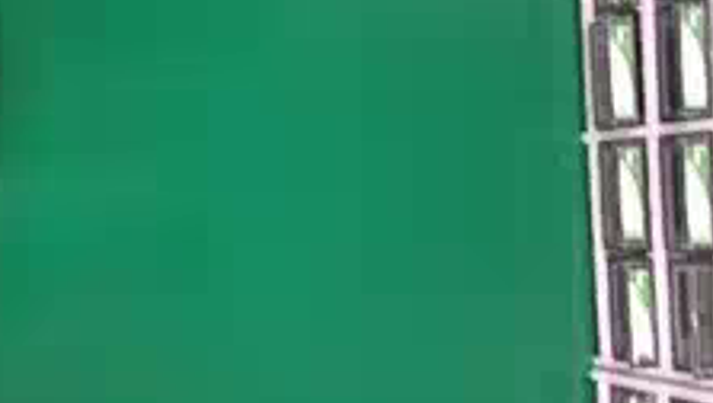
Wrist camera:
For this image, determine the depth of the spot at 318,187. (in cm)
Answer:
about 38.6 centimetres
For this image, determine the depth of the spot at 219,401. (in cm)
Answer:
about 34.9 centimetres
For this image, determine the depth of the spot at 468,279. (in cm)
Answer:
about 44.6 centimetres
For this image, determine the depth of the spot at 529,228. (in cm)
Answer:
about 47.8 centimetres
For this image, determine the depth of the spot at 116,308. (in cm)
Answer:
about 32.3 centimetres
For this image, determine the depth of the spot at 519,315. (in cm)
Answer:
about 47.1 centimetres
